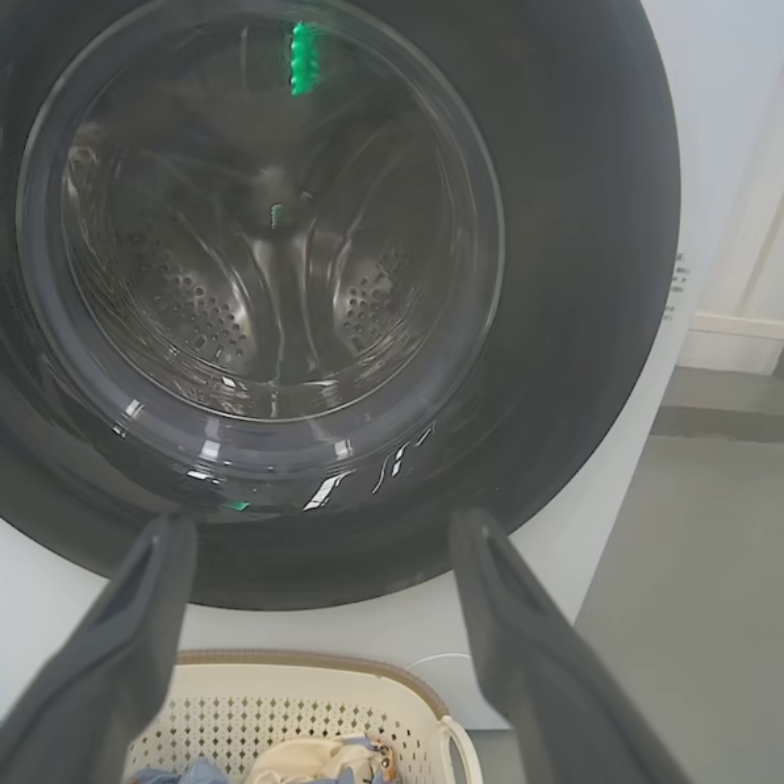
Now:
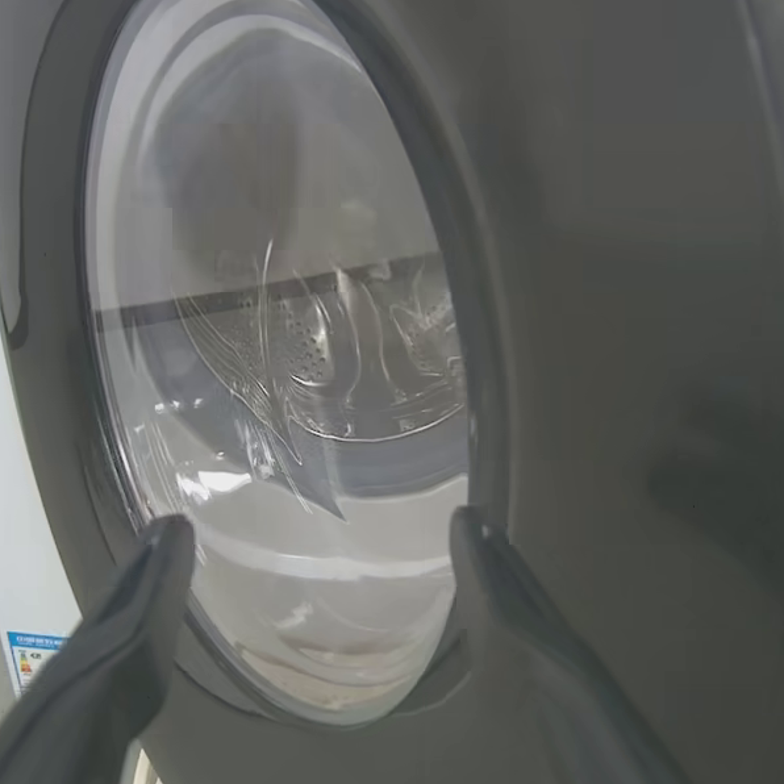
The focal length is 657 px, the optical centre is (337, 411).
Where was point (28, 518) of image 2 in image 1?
out of view
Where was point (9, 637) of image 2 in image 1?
out of view
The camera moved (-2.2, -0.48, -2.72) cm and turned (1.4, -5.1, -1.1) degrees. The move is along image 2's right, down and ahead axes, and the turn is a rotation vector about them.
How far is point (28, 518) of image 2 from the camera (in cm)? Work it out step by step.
Same point in image 1: out of view, so can't triangulate
Estimated depth: about 51.3 cm
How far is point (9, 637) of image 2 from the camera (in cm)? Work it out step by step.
Same point in image 1: out of view, so can't triangulate
Estimated depth: about 57.8 cm
